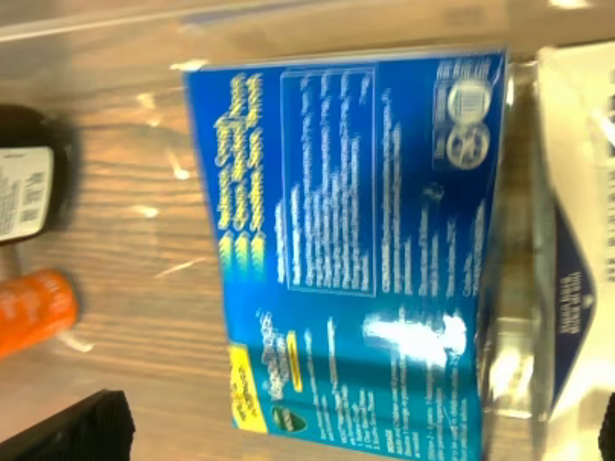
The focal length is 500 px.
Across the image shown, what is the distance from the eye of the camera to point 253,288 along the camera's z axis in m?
0.132

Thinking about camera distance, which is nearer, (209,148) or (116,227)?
(209,148)

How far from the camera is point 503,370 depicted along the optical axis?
0.154m

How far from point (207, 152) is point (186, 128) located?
5.6cm

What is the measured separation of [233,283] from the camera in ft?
0.444

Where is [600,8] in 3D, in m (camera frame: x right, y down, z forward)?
(0.079, -0.060, 0.126)

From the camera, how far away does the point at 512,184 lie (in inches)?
5.61

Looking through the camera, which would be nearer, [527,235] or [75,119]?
[527,235]

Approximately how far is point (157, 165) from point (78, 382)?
0.364ft

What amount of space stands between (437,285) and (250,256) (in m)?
0.049

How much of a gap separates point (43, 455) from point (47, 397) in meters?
0.190

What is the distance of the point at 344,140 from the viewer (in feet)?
0.379

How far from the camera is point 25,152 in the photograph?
7.31 inches

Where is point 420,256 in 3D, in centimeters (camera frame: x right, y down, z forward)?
(2.6, 0.6, 11.1)

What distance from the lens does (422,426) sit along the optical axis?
0.119 m

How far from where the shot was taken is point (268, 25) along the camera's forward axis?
16.5cm

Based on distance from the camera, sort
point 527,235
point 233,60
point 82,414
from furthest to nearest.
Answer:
point 233,60
point 527,235
point 82,414

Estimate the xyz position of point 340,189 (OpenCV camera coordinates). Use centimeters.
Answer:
(0.8, -1.0, 11.8)

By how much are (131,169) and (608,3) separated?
0.168m

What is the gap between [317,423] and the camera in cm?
13.2

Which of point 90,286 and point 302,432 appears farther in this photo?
point 90,286

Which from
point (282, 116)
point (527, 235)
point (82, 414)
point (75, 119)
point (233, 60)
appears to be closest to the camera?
point (82, 414)

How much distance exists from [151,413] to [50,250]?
0.082m
